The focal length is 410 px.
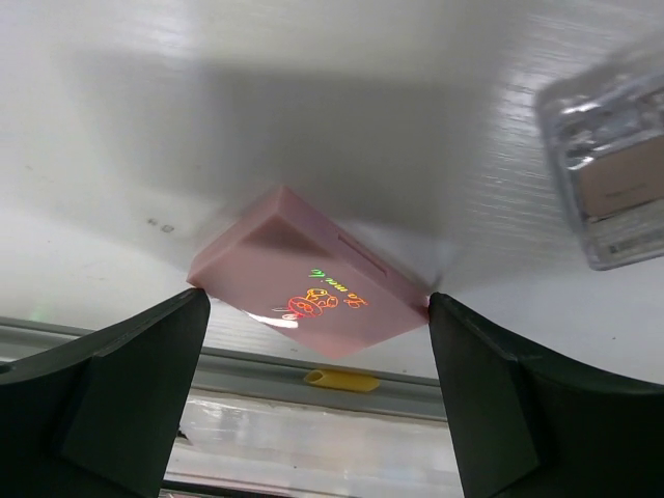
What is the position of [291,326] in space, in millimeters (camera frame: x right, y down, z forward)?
(-16, 29, 160)

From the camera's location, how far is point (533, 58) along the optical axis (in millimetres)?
87

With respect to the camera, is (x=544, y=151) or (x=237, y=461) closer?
(x=544, y=151)

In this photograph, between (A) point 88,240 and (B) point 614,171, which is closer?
(B) point 614,171

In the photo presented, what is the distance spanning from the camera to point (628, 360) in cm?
17.8

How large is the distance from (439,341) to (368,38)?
0.094 meters

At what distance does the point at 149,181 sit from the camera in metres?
0.123

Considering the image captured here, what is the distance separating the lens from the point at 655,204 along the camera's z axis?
10.2 centimetres

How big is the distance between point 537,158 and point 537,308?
7.2cm

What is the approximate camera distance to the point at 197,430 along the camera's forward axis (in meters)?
0.273

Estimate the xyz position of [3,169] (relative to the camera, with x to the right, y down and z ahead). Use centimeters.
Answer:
(-10.1, -2.6, 12.4)

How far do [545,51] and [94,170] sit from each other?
0.404ft

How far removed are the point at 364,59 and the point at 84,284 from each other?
0.479 ft

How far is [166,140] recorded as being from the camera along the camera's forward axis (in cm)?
11.1

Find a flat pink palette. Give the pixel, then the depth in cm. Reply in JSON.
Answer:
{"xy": [311, 285], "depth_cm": 13.7}

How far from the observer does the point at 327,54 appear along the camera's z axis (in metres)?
0.090

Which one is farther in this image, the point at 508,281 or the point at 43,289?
the point at 43,289

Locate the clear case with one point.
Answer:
[612, 176]

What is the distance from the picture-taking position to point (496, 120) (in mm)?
99
